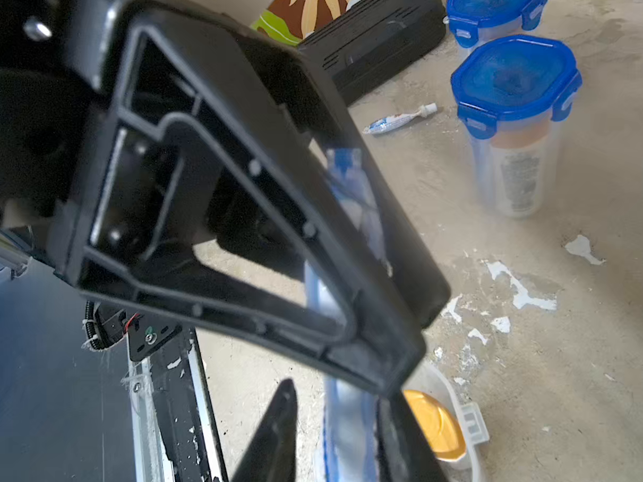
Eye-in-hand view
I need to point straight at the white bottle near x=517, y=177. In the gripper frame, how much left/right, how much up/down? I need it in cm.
right by 15.9, then down by 4.0
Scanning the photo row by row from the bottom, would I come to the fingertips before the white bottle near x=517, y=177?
yes
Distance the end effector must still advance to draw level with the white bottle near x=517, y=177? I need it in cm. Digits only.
22.5
